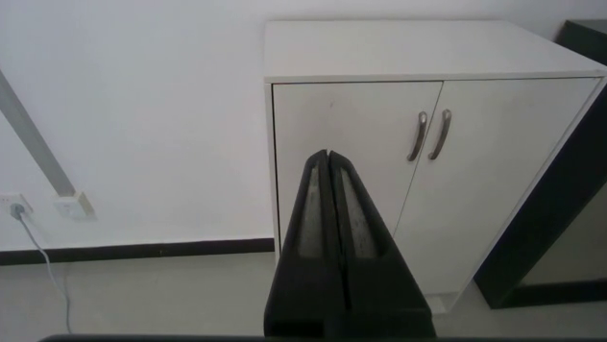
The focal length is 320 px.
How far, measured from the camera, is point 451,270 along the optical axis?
2.863 feet

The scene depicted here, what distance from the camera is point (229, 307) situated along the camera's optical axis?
1056 millimetres

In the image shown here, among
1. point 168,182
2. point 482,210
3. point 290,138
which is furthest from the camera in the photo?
point 168,182

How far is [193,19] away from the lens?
68.9cm

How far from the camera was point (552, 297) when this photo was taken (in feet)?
3.603

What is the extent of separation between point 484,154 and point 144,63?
0.762 meters

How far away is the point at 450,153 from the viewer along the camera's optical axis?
0.597m

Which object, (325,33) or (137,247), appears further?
(137,247)

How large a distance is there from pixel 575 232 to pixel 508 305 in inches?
16.45

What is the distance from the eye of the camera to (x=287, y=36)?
0.613 metres

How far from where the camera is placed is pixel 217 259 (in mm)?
1171

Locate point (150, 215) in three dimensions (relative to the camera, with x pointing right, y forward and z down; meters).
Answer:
(-0.509, 1.047, 0.148)

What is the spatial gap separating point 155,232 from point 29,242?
425mm

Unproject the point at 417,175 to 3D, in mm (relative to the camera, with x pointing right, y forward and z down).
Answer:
(225, 625, 8)

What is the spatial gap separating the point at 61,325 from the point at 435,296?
1232 mm

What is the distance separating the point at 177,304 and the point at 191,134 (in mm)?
596

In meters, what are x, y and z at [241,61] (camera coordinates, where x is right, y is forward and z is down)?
(-0.147, 0.754, -0.259)

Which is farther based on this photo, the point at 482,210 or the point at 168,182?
the point at 168,182

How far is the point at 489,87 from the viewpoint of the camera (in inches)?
20.27

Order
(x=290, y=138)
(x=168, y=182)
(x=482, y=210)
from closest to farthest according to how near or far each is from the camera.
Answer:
(x=290, y=138) < (x=482, y=210) < (x=168, y=182)

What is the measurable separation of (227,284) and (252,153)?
1.659 ft

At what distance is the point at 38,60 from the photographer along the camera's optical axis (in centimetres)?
71.4

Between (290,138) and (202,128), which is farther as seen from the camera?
(202,128)
